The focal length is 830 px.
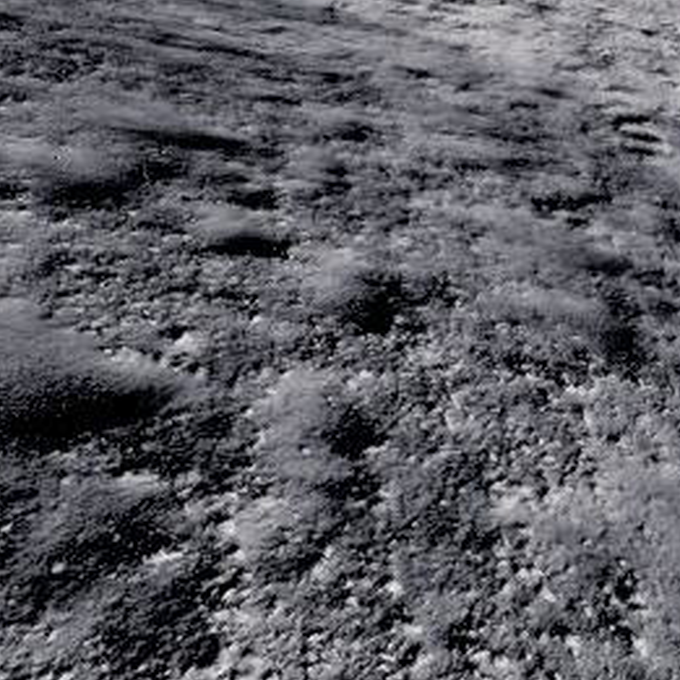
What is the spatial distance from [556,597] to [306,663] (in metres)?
1.28

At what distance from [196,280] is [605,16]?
2074cm

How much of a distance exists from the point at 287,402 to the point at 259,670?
157 cm

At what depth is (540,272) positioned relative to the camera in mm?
7367

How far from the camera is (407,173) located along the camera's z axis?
8581 millimetres

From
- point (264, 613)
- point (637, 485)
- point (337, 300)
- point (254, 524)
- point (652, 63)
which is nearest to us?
point (264, 613)

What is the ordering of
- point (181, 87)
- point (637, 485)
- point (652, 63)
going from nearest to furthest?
point (637, 485) < point (181, 87) < point (652, 63)

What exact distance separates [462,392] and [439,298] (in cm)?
122

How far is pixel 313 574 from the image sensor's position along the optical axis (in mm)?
3551

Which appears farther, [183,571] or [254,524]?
[254,524]

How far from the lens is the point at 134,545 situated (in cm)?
338

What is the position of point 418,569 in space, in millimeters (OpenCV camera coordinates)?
(344, 936, 3763)

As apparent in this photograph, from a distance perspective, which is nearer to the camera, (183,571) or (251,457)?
(183,571)

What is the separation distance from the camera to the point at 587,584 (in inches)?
159

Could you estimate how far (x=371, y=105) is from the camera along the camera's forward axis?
10579 millimetres

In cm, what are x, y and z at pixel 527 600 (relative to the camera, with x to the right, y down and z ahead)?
(82, 108, 382)

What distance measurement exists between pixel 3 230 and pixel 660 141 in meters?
12.4

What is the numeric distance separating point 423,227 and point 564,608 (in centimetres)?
413

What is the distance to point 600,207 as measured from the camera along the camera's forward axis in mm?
9847

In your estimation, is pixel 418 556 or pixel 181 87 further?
pixel 181 87

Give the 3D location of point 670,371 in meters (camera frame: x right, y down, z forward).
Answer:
(2.55, 0.21, 6.42)

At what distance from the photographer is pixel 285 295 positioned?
214 inches

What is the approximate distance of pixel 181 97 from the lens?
8.32 metres
